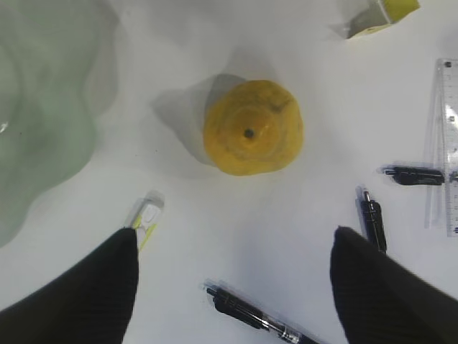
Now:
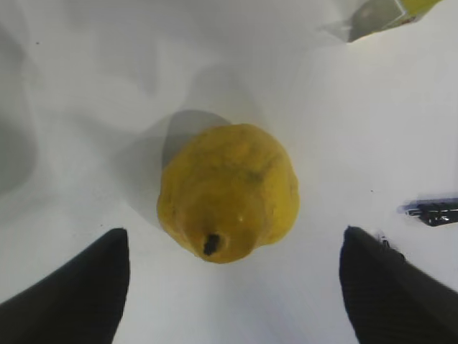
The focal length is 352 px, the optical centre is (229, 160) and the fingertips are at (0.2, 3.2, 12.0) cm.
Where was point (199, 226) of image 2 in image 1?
[240, 124]
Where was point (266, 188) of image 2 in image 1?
[282, 117]
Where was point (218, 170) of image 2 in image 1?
[252, 102]
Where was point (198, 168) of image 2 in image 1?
[237, 101]
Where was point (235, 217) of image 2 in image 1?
[263, 123]
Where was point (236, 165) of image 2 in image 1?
[264, 100]
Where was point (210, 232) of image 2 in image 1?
[248, 128]
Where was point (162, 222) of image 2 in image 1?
[208, 141]
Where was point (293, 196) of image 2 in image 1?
[299, 133]
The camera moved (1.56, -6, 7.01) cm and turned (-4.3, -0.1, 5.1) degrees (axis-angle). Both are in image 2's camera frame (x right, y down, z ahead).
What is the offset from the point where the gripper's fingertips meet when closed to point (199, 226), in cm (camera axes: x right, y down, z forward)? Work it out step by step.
Same point in image 1: (240, 124)
Lens distortion: small
Without the rotation = (240, 124) rotated by (4.3, 0.1, -5.1) degrees = (236, 96)
Parallax in y = 96 - 226 = -130 px
Pixels from centre = 96 - 160 = -64 px
Depth = (focal length * move down - pixels from centre * move ahead) / parallax = (352 * (-6) - (-64) * 7.01) / (-130) = (-2112 - (-448.64)) / (-130) = -1663.36 / (-130) = 12.8 cm
Right of the camera = (x - centre x) * depth / focal length = (199 - 229) * 12.8 / 352 = -1.1 cm
Down from the camera = (y - centre y) * depth / focal length = (226 - 160) * 12.8 / 352 = 2.4 cm
From the fingertips = (right, down, depth) - fingertips = (-1.1, 2.4, 12.8) - (0.2, 3.2, 12.0) = (-1.3, -0.8, 0.8) cm
Between the fingers? maybe
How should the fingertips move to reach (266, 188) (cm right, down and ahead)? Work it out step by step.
Same point in image 1: (282, 117)
Lens distortion: small
Without the rotation = (282, 117) rotated by (4.3, 0.1, -5.1) degrees = (278, 85)
Parallax in y = 85 - 188 = -103 px
Pixels from centre = 85 - 160 = -75 px
Depth = (focal length * move down - pixels from centre * move ahead) / parallax = (352 * (-6) - (-75) * 7.01) / (-103) = (-2112 - (-525.75)) / (-103) = -1586.25 / (-103) = 15.4 cm
Right of the camera = (x - centre x) * depth / focal length = (266 - 229) * 15.4 / 352 = 1.6 cm
Down from the camera = (y - centre y) * depth / focal length = (188 - 160) * 15.4 / 352 = 1.2 cm
From the fingertips = (right, down, depth) - fingertips = (1.6, 1.2, 15.4) - (0.2, 3.2, 12.0) = (1.4, -2.0, 3.4) cm
Between the fingers? no
